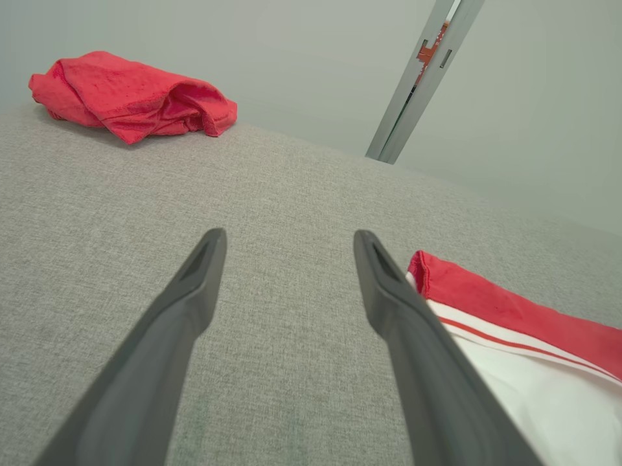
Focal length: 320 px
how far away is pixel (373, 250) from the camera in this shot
about 95 millimetres
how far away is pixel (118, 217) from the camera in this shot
about 218 millimetres
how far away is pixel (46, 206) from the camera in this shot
about 207 millimetres
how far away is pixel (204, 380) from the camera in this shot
about 163 millimetres
